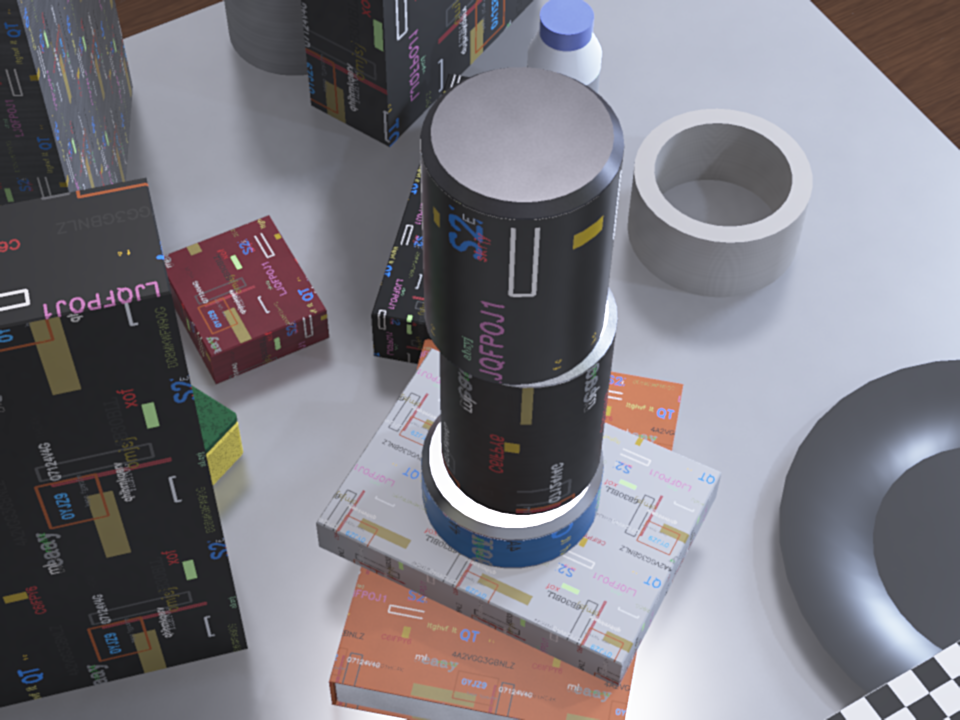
(1) From the camera's point of view, is the box at [244, 299] or the point at [795, 24] farther away? Answer in a sentence.
Solution: Of the pair the point at [795, 24] and the box at [244, 299], the one farther out is the point at [795, 24].
(2) checking depth order, the point at [201, 366] or the can at [518, 222] nearer the camera? Answer in a sentence.
Solution: In the depth comparison of the point at [201, 366] and the can at [518, 222], the closer one is the can at [518, 222].
(3) The point at [126, 18] vs the point at [246, 537]: is the first one farther from the camera?
Solution: yep
(4) Which has the larger distance to the camera, the point at [425, 542] or the point at [210, 1]? Answer in a sentence.
Solution: For the point at [425, 542] versus the point at [210, 1], the deeper object is the point at [210, 1].
